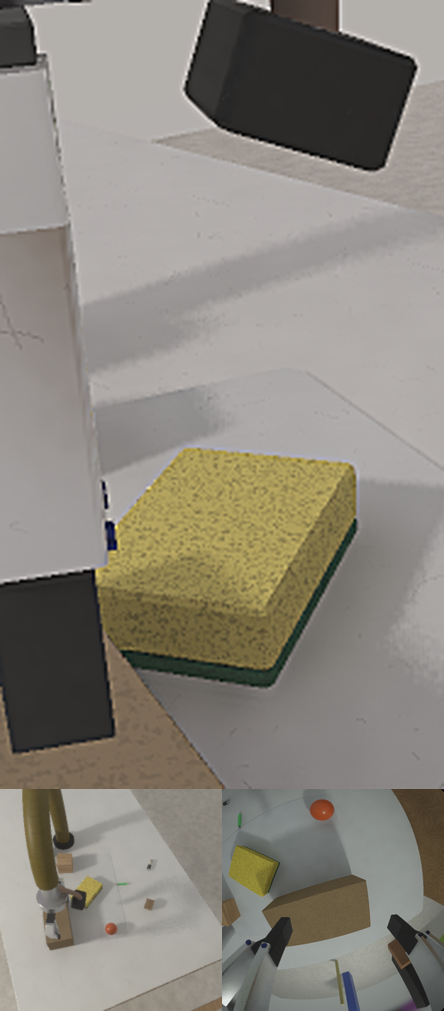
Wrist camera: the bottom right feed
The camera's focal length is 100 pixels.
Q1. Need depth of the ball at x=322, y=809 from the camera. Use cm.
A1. 11.0 centimetres

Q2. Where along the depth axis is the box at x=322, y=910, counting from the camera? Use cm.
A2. 14.1 centimetres

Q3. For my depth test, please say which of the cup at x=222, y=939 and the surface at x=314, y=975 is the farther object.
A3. the surface at x=314, y=975

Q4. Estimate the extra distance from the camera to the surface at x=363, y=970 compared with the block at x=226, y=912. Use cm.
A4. 182.9 centimetres

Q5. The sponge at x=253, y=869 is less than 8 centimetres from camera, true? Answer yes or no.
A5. no

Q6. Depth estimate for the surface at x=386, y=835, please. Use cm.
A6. 17.0 centimetres

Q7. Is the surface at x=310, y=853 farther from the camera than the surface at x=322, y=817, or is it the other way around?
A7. the surface at x=310, y=853

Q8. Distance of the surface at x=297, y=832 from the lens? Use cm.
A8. 15.1 centimetres

